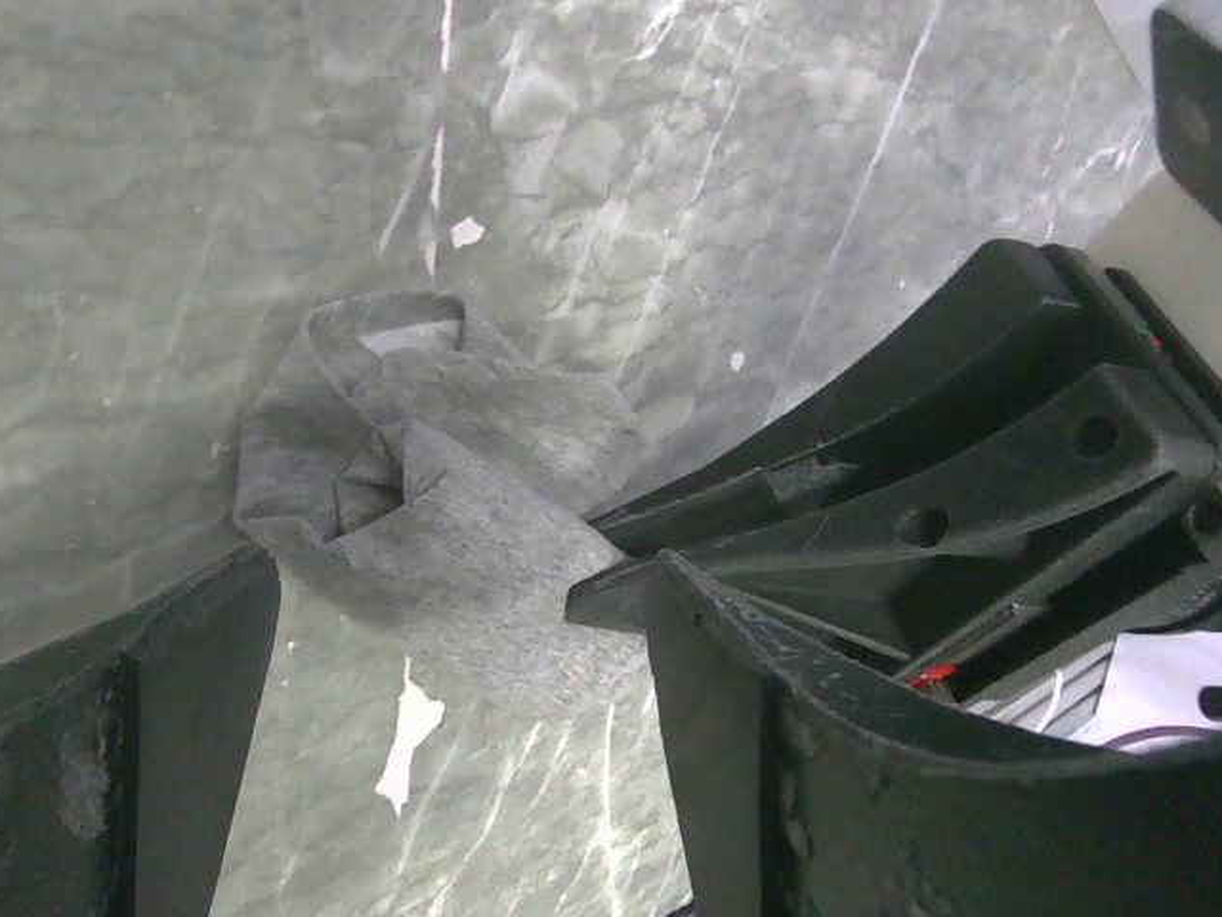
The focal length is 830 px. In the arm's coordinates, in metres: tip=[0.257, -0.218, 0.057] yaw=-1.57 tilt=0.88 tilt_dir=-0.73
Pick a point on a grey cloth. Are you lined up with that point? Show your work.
Grey cloth: pixel (434, 449)
Spot straight below the gripper: (345, 503)
Offset right in the image: about 0.018 m
Offset up in the image: about 0.010 m
Image right, in the arm's axes = (cos(yaw), sin(yaw)) = (cos(-1.57), sin(-1.57)) = (0.001, -1.000)
Image up, in the arm's axes = (-sin(yaw), cos(yaw)) = (1.000, 0.001)
Move = offset right * image right + offset up * image up = 0.018 * (0.001, -1.000) + 0.010 * (1.000, 0.001) = (0.010, -0.018) m
New position = tip + move = (0.257, -0.218) + (0.010, -0.018) = (0.267, -0.236) m
Length of the move = sqrt(0.010^2 + (-0.018)^2) = 0.021 m
Lined up (within 0.02 m)? 0.021 >= 0.02, so no
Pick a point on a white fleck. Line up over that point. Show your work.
White fleck: pixel (422, 711)
Spot straight below the gripper: (345, 503)
Offset right in the image: about 0.025 m
Offset up in the image: about -0.066 m
Image right, in the arm's axes = (cos(yaw), sin(yaw)) = (cos(-1.57), sin(-1.57)) = (0.001, -1.000)
Image up, in the arm's axes = (-sin(yaw), cos(yaw)) = (1.000, 0.001)
Move = offset right * image right + offset up * image up = 0.025 * (0.001, -1.000) + (-0.066) * (1.000, 0.001) = (-0.066, -0.025) m
New position = tip + move = (0.257, -0.218) + (-0.066, -0.025) = (0.191, -0.243) m
Length of the move = sqrt((-0.066)^2 + (-0.025)^2) = 0.071 m
Already lined up (within 0.02 m)? 0.071 >= 0.02, so no
